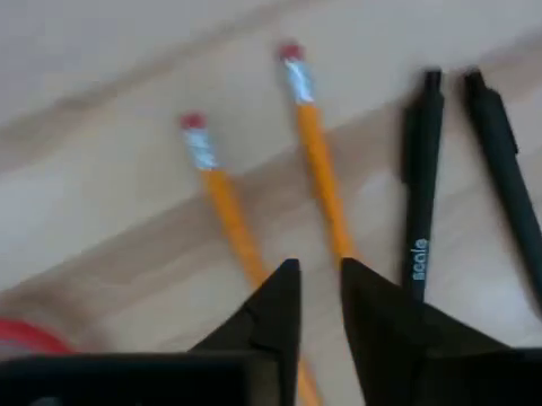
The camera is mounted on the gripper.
| true distance the surface at (428, 76) to the surface at (167, 65) (millimeters) | 91 |
| the surface at (492, 121) / the surface at (268, 194) distance (millimeters) | 90 |
| camera depth of the surface at (492, 121) (millimeters) | 136 |
| the surface at (428, 76) distance to camera (millimeters) | 130 |
| point-to-point distance the surface at (33, 138)–the surface at (157, 166) (millimeters) | 39 |
